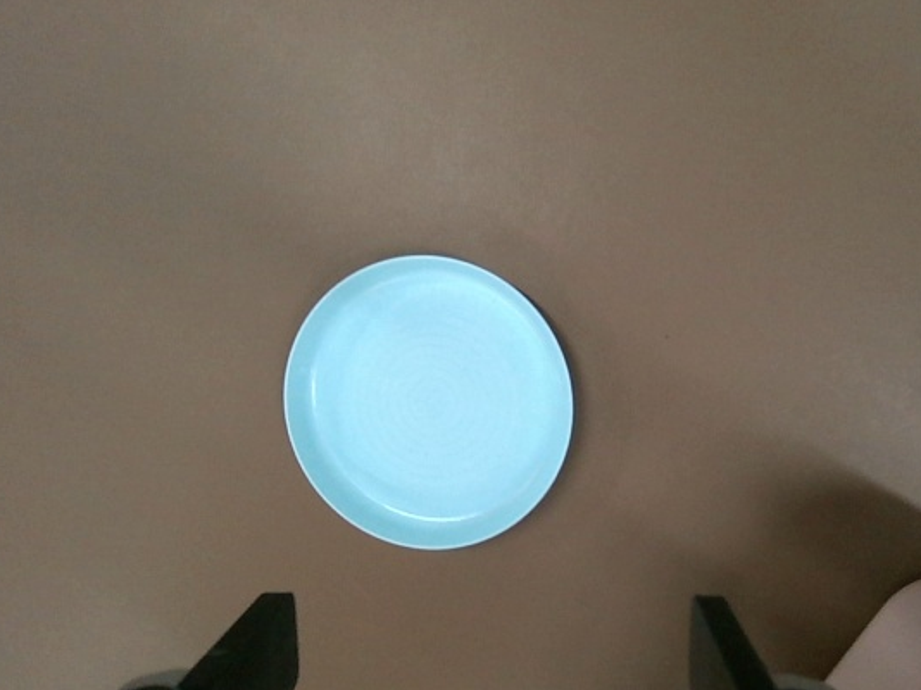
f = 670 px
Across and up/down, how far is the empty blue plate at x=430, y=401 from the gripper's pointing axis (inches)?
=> The alignment correction needed for the empty blue plate at x=430, y=401 in the gripper's frame is 2.3 in left and 1.0 in up.
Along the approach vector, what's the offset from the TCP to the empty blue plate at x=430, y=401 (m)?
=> That'd be 0.272 m.
